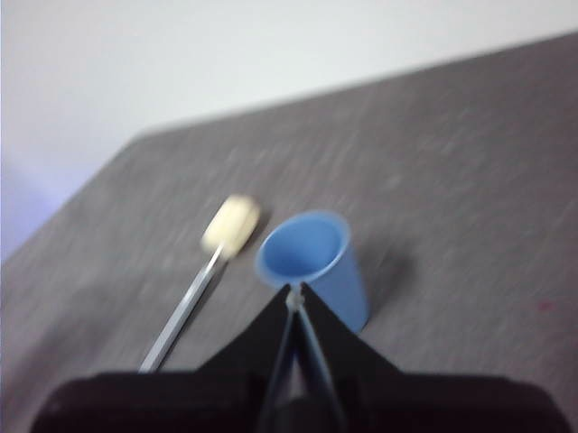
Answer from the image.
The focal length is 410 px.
Suppose someone rolled the brush at pixel (203, 280) directly at the cup at pixel (312, 262). Would it head toward the left or right of the photo?
A) right
B) left
A) right
To start with the leftmost of the two items in the image, which should the arm pick up, the cup at pixel (312, 262) or the brush at pixel (203, 280)?
A) the cup
B) the brush
B) the brush
